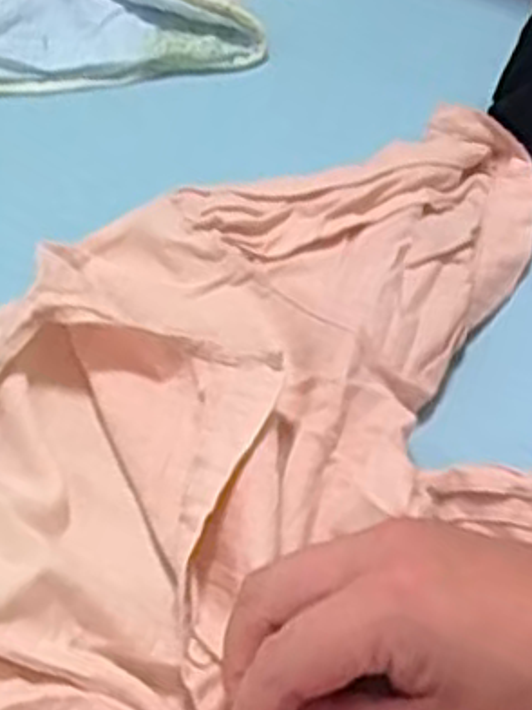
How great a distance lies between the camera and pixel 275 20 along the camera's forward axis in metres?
0.74

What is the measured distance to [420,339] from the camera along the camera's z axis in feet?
1.63

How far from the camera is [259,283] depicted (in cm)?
54.9

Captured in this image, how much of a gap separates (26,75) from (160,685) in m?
0.40

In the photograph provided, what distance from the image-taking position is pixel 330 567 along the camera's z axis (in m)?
0.38

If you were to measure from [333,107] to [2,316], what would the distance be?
1.078 feet

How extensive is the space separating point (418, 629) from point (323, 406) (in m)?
0.14

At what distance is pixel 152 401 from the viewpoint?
0.50 m

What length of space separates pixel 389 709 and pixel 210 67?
0.42 meters

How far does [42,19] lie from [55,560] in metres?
0.40

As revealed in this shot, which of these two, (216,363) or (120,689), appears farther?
(216,363)

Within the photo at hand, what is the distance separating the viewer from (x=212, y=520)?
0.44 meters

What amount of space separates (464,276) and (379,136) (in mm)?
269

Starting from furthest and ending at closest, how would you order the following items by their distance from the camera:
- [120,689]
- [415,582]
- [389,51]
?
[389,51], [120,689], [415,582]

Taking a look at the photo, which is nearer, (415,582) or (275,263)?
(415,582)

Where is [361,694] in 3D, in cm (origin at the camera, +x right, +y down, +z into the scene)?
(3.0, 10.7, 37.4)

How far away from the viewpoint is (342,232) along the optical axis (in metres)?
0.55

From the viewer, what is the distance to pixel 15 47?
2.246 feet

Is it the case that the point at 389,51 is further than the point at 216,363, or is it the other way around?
the point at 389,51

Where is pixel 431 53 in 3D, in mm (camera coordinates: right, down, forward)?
(109, -198, 719)

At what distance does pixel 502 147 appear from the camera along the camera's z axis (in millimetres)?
586

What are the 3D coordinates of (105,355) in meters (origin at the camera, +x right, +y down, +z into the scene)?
(-0.073, 0.000, 0.519)

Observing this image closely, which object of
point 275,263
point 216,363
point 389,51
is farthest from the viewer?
point 389,51
